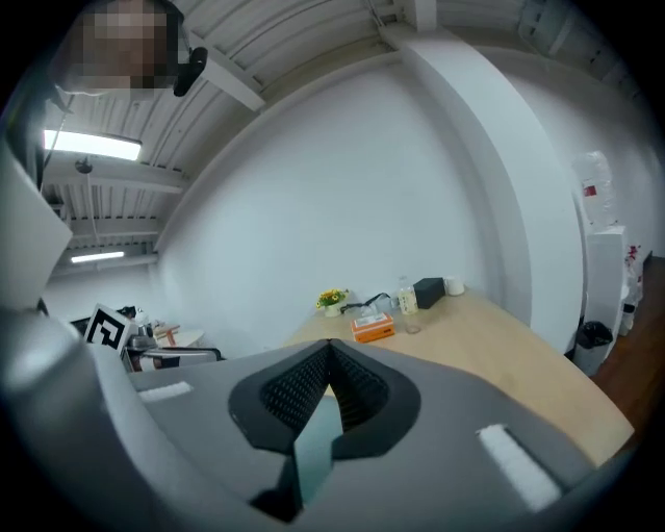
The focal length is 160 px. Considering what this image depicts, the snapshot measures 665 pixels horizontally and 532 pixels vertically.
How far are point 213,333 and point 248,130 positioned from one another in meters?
2.428

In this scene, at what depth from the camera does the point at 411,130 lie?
75.8 centimetres

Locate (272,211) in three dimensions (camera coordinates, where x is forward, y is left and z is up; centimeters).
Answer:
(117.5, 48.5, 43.4)

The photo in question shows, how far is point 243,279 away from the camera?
4.490ft

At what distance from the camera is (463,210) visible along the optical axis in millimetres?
734

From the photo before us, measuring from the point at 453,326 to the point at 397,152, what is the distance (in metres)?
1.004

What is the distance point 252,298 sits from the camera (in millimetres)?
1357

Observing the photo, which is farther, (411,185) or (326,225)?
(326,225)

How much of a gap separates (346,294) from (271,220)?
32.35 inches

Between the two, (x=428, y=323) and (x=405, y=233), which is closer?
(x=428, y=323)

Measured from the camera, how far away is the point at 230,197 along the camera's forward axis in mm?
1321

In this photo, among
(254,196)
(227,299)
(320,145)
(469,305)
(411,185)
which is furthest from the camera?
(227,299)

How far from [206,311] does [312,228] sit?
6.178ft

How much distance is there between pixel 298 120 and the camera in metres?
0.998

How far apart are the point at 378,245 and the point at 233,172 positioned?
1549mm

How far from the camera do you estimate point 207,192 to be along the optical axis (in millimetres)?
1454

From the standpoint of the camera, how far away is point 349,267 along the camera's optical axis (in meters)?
1.028

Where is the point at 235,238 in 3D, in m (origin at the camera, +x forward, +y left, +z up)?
(1.345, 0.922, 0.255)

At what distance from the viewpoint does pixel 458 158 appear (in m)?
0.689

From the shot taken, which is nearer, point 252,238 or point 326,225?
point 326,225

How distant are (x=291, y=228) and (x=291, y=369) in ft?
3.772

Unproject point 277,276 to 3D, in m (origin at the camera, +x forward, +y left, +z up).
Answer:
(1.229, 0.447, -0.085)

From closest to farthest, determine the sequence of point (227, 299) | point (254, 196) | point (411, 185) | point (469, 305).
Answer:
point (469, 305) < point (411, 185) < point (254, 196) < point (227, 299)
